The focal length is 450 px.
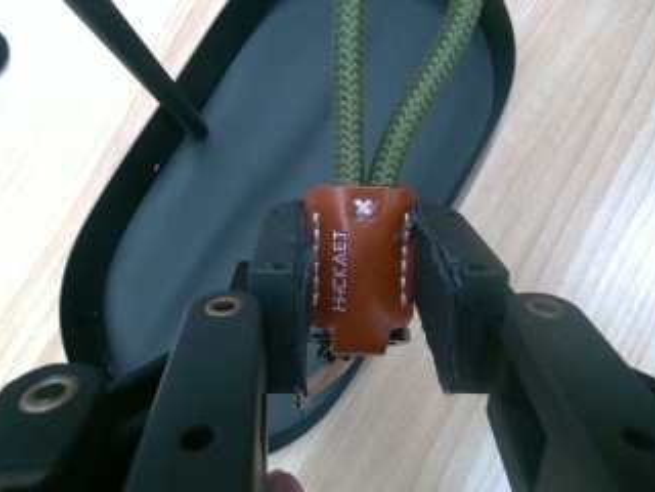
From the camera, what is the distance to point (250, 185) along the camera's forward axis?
0.25 meters

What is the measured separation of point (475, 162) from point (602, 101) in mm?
81

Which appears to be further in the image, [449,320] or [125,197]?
[125,197]

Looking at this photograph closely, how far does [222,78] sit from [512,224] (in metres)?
0.18

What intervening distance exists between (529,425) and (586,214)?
0.677 feet

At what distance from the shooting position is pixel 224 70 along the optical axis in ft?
0.84

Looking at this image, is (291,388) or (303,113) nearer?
(291,388)

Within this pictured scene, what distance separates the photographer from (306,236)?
3.77 inches

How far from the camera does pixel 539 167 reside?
241 millimetres

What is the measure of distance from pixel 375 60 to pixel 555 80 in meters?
0.10

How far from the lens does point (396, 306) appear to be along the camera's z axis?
0.10 m

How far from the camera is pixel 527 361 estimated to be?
6.6cm

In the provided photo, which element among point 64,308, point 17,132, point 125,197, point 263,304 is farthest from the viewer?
point 17,132

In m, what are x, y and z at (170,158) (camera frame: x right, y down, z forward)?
(-0.089, -0.050, 0.253)

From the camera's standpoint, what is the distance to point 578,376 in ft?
0.20

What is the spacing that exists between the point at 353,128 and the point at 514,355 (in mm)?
58

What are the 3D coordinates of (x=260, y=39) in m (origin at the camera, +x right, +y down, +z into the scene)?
(-0.039, -0.120, 0.258)

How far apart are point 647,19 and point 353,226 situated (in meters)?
0.26

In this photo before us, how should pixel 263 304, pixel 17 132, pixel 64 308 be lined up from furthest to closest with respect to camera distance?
1. pixel 17 132
2. pixel 64 308
3. pixel 263 304

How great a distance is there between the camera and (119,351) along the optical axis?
24.2cm

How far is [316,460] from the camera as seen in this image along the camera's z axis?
0.759 feet

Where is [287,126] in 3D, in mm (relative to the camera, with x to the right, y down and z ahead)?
(-23, -68, 252)

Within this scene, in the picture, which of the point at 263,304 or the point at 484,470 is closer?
the point at 263,304
